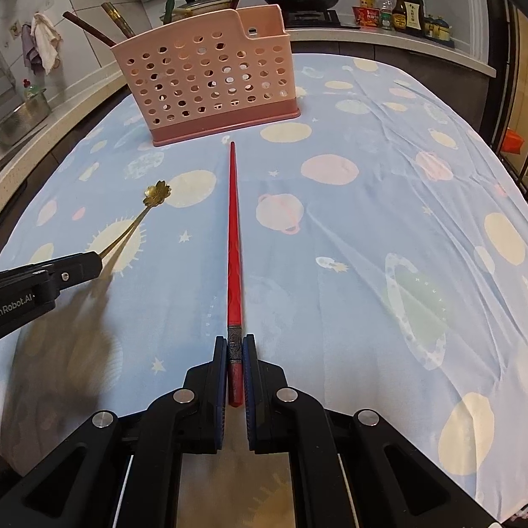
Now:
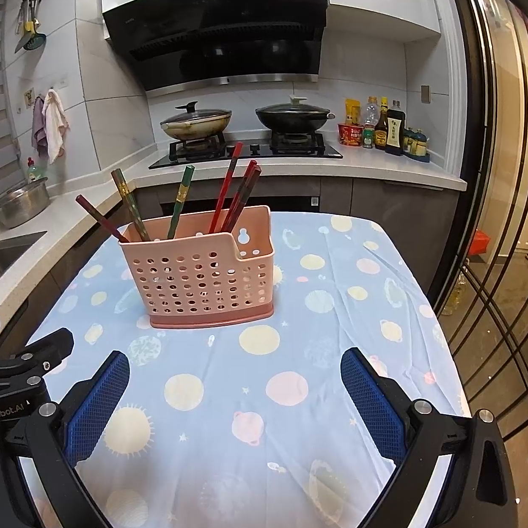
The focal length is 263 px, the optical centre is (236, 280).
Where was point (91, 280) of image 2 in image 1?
[92, 139]
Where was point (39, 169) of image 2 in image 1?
[37, 86]
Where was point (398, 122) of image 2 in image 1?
[416, 6]
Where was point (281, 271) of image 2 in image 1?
[304, 90]
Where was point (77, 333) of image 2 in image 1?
[70, 178]
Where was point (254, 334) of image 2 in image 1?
[279, 128]
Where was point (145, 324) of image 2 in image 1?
[148, 146]
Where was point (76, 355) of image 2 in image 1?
[66, 196]
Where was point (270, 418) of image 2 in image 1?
[313, 199]
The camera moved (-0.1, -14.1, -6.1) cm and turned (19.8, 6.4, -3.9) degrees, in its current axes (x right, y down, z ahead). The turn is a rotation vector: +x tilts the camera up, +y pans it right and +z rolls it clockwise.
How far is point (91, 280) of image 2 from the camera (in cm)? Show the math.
Match in image 1: (92, 139)
Lens distortion: too large to triangulate
Estimated depth ≈ 48.1 cm
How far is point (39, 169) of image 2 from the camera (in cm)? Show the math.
Match in image 1: (37, 86)
Lens distortion: too large to triangulate
Estimated depth ≈ 83.9 cm
